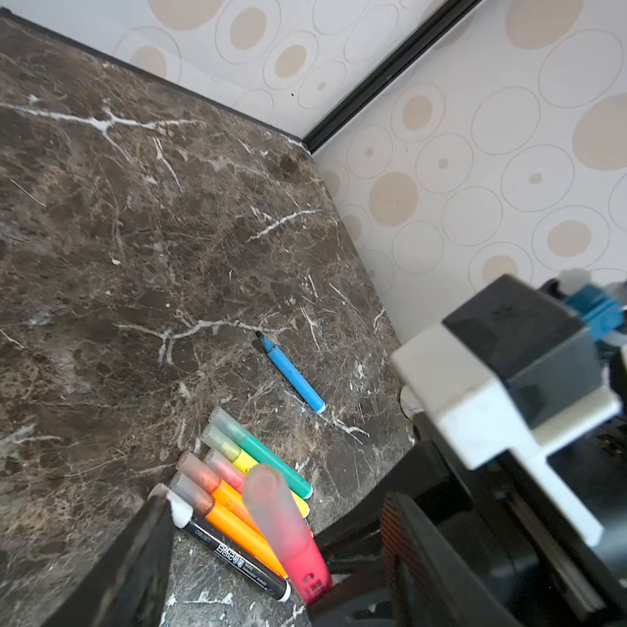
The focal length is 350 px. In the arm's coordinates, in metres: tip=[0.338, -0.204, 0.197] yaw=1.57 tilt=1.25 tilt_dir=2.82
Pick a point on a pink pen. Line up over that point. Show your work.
Pink pen: pixel (267, 495)
Going straight down, the gripper lands at: (54, 559)
Error right in the picture ≈ 0.014 m
Error up in the picture ≈ 0.009 m
Picture right, in the arm's axes = (cos(yaw), sin(yaw)) = (cos(1.57), sin(1.57)) = (0.001, 1.000)
Picture up, in the arm's axes = (-sin(yaw), cos(yaw)) = (-1.000, 0.001)
Move = error right × picture right + error up × picture up = 0.014 × (0.001, 1.000) + 0.009 × (-1.000, 0.001) = (-0.009, 0.014) m
New position = tip + move = (0.338, -0.204) + (-0.009, 0.014) = (0.329, -0.190) m
Length of the move = √((-0.009)² + 0.014²) = 0.017 m
Lined up to begin with (within 0.02 m)? 0.017 < 0.02, so yes
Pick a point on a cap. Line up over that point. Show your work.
Cap: pixel (194, 495)
Going straight down, the gripper lands at: (54, 559)
Error right in the picture ≈ 0.080 m
Error up in the picture ≈ 0.042 m
Picture right, in the arm's axes = (cos(yaw), sin(yaw)) = (cos(1.57), sin(1.57)) = (0.001, 1.000)
Picture up, in the arm's axes = (-sin(yaw), cos(yaw)) = (-1.000, 0.001)
Move = error right × picture right + error up × picture up = 0.080 × (0.001, 1.000) + 0.042 × (-1.000, 0.001) = (-0.042, 0.080) m
New position = tip + move = (0.338, -0.204) + (-0.042, 0.080) = (0.296, -0.124) m
Length of the move = √((-0.042)² + 0.080²) = 0.090 m
Lined up to begin with (within 0.02 m)? 0.090 ≥ 0.02, so no
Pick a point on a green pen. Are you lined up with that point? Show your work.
Green pen: pixel (221, 419)
Going straight down, the gripper lands at: (54, 559)
Error right in the picture ≈ 0.098 m
Error up in the picture ≈ 0.102 m
Picture right, in the arm's axes = (cos(yaw), sin(yaw)) = (cos(1.57), sin(1.57)) = (0.001, 1.000)
Picture up, in the arm's axes = (-sin(yaw), cos(yaw)) = (-1.000, 0.001)
Move = error right × picture right + error up × picture up = 0.098 × (0.001, 1.000) + 0.102 × (-1.000, 0.001) = (-0.102, 0.098) m
New position = tip + move = (0.338, -0.204) + (-0.102, 0.098) = (0.236, -0.106) m
Length of the move = √((-0.102)² + 0.098²) = 0.141 m
Lined up (within 0.02 m)? 0.141 ≥ 0.02, so no
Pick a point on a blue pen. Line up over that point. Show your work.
Blue pen: pixel (277, 356)
Going straight down, the gripper lands at: (54, 559)
Error right in the picture ≈ 0.166 m
Error up in the picture ≈ 0.190 m
Picture right, in the arm's axes = (cos(yaw), sin(yaw)) = (cos(1.57), sin(1.57)) = (0.001, 1.000)
Picture up, in the arm's axes = (-sin(yaw), cos(yaw)) = (-1.000, 0.001)
Move = error right × picture right + error up × picture up = 0.166 × (0.001, 1.000) + 0.190 × (-1.000, 0.001) = (-0.190, 0.166) m
New position = tip + move = (0.338, -0.204) + (-0.190, 0.166) = (0.148, -0.038) m
Length of the move = √((-0.190)² + 0.166²) = 0.252 m
Lined up to begin with (within 0.02 m)? 0.252 ≥ 0.02, so no
